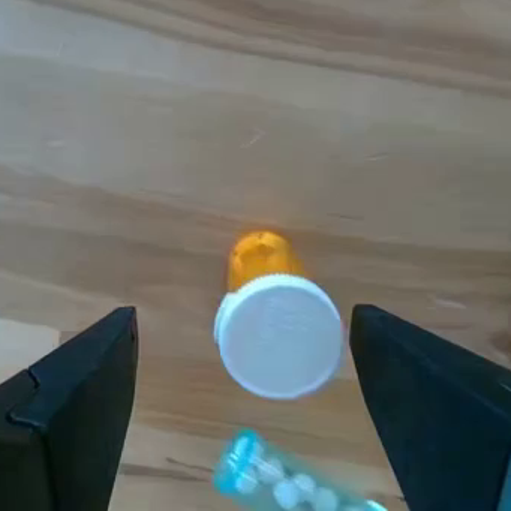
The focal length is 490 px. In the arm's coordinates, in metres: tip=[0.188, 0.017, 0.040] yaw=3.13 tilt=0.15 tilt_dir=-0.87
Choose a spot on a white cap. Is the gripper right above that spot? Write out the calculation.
White cap: at (274, 328)
Spot straight below the gripper: (253, 325)
Gap right in the image ~ 0.005 m
Gap up in the image ~ 0.001 m
Image right, in the arm's axes = (cos(yaw), sin(yaw)) = (cos(3.13), sin(3.13)) = (-1.000, 0.012)
Image up, in the arm's axes = (-sin(yaw), cos(yaw)) = (-0.012, -1.000)
Move = gap right * image right + gap up * image up = 0.005 * (-1.000, 0.012) + 0.001 * (-0.012, -1.000) = (-0.005, -0.001) m
Goal = tip + move = (0.188, 0.017) + (-0.005, -0.001) = (0.183, 0.016) m
Length of the move = sqrt((-0.005)**2 + (-0.001)**2) = 0.005 m
Lined up (within 0.02 m)? 0.005 < 0.02, so yes
